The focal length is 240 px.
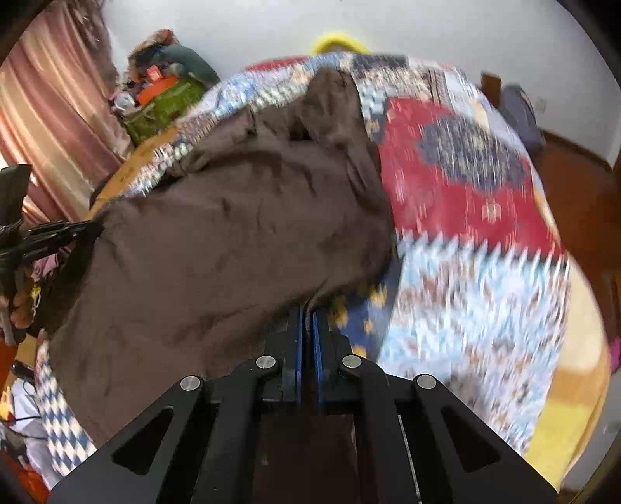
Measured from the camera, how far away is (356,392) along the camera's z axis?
66 millimetres

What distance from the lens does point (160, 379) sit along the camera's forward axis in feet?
0.435

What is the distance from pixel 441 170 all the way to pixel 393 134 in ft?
0.219

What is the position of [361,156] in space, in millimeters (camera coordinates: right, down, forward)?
(49, -84, 184)

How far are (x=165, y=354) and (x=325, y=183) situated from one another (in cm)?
17.4

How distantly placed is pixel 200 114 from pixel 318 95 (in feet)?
1.676

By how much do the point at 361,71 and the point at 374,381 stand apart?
1.935ft

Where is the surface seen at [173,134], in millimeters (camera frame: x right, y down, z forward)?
(-470, -443, 694)

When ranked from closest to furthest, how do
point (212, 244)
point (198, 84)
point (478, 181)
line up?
point (478, 181)
point (212, 244)
point (198, 84)

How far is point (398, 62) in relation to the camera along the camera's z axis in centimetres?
38.5

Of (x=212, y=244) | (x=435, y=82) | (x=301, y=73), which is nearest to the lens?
(x=212, y=244)

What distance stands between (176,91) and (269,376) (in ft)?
5.751

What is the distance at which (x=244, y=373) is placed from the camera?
0.232ft

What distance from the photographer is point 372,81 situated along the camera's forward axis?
39.0cm

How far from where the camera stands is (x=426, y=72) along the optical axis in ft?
1.138

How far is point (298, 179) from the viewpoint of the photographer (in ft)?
0.620

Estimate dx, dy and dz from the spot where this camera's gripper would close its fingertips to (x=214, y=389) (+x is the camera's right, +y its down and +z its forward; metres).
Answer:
(-0.029, 0.005, -0.065)

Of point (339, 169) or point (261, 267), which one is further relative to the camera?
point (339, 169)

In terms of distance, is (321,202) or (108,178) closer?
(321,202)

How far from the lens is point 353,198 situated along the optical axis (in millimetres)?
164

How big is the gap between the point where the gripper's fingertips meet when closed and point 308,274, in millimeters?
29

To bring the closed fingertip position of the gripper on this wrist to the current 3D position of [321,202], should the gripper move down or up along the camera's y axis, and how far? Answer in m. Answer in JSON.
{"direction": "up", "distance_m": 0.076}

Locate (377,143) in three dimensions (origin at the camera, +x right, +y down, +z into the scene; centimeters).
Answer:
(6.7, -10.2, 19.1)

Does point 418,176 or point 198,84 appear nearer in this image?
point 418,176

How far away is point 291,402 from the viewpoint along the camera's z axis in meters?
0.062

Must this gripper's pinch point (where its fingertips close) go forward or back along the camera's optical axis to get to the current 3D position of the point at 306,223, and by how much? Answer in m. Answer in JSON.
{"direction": "forward", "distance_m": 0.036}

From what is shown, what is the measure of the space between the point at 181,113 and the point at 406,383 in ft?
5.702
